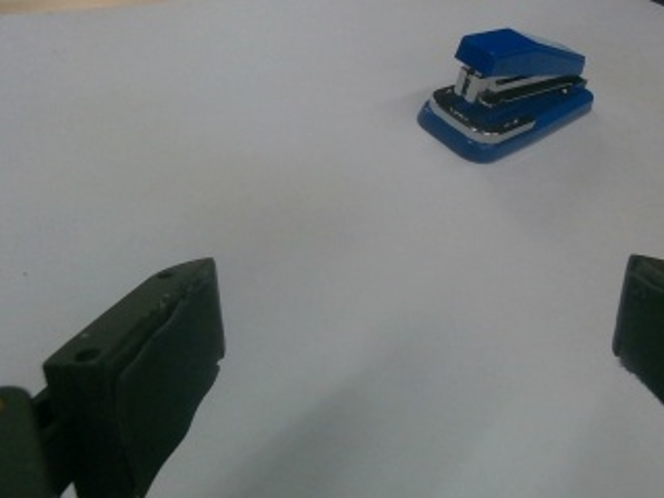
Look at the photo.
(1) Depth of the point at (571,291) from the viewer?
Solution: About 19.2 cm
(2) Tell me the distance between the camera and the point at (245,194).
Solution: About 21.8 cm
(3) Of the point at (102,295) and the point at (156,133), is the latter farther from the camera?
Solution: Yes
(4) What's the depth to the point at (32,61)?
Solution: About 28.1 cm
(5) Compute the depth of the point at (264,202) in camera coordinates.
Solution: About 21.5 cm
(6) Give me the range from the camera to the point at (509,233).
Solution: About 21.4 cm
